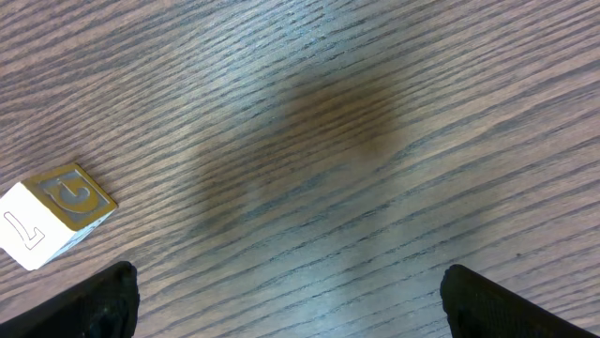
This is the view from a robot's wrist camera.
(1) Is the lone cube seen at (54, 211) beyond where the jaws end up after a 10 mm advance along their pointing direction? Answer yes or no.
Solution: Yes
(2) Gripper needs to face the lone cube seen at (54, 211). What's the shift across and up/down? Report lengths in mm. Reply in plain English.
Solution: To center the lone cube seen at (54, 211) on the tool axis, the gripper moves 98 mm to the left and 4 mm up.
